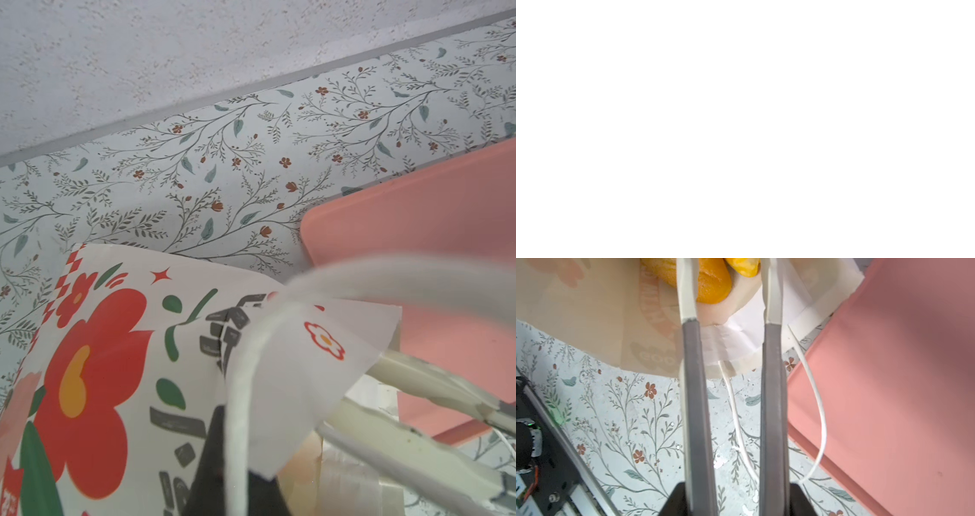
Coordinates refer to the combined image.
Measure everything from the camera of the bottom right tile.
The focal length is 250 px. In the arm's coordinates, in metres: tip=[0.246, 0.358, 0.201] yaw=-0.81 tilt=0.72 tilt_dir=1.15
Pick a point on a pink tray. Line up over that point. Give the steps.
Pink tray: at (964, 370)
Where the gripper would land: (736, 497)
Error right in the image ≈ 0.156 m
Error up in the image ≈ 0.060 m
Image right, in the arm's axes = (cos(yaw), sin(yaw)) = (cos(-0.81), sin(-0.81)) = (0.689, -0.724)
Image up, in the arm's axes = (-sin(yaw), cos(yaw)) = (0.724, 0.689)
Move = error right * image right + error up * image up = 0.156 * (0.689, -0.724) + 0.060 * (0.724, 0.689) = (0.151, -0.072) m
New position = tip + move = (0.246, 0.358) + (0.151, -0.072) = (0.397, 0.286) m
Length of the move = sqrt(0.151^2 + (-0.072)^2) = 0.167 m
Lined up already (within 0.02 m)? 0.167 >= 0.02, so no
